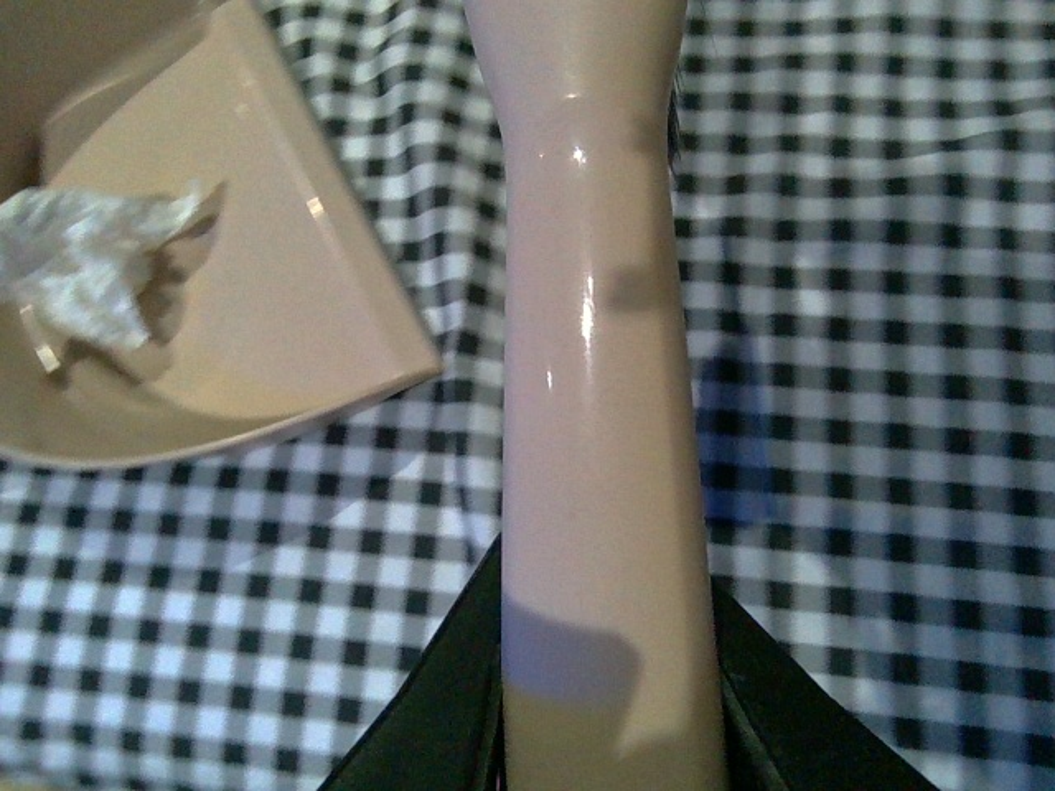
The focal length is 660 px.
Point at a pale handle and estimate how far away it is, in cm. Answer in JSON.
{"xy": [604, 411], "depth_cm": 7.7}
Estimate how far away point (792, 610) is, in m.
0.225
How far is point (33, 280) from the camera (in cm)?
26.5
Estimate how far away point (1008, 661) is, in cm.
21.5
